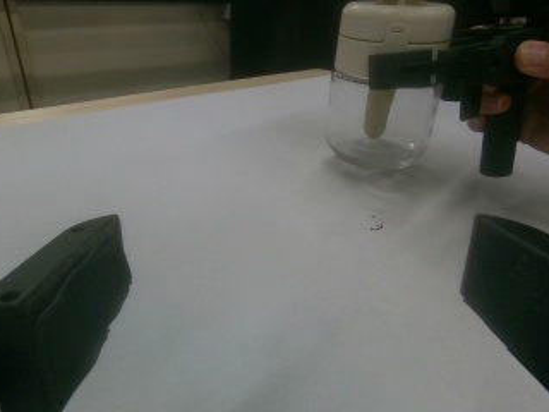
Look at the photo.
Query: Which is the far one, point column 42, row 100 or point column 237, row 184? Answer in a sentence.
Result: The farther one is point column 42, row 100.
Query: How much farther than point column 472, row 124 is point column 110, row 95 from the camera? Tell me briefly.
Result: 47.5 inches more distance.
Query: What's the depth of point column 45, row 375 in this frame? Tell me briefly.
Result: Estimated at 2.3 inches.
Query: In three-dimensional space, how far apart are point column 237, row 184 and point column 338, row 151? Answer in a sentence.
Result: It comes to 3.4 inches.
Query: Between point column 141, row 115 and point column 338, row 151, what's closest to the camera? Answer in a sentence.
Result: The nearer one is point column 338, row 151.
